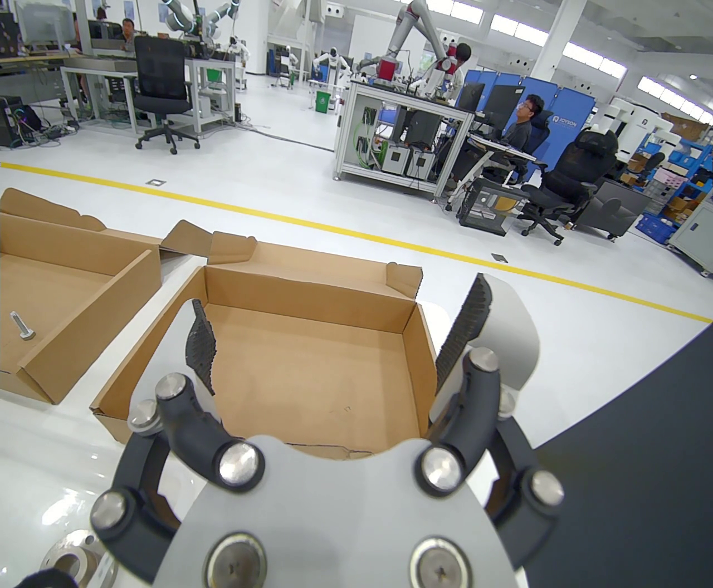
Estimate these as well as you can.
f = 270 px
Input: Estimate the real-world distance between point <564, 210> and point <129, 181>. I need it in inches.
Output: 176.2
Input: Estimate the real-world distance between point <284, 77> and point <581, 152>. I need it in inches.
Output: 250.9
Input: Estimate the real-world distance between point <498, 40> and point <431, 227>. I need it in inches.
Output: 239.6
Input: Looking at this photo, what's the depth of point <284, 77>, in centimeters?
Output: 622.6
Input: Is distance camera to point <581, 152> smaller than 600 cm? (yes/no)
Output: yes
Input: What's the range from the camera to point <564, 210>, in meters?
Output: 2.983
